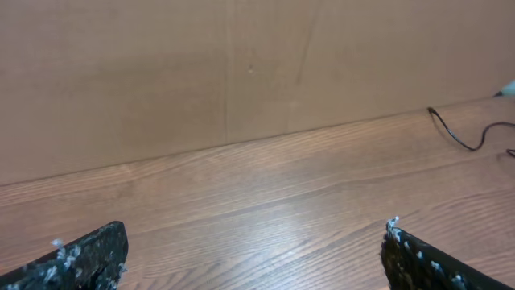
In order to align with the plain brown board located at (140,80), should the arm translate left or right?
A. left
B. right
A

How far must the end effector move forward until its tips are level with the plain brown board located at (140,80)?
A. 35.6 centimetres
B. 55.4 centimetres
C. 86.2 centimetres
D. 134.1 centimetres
A

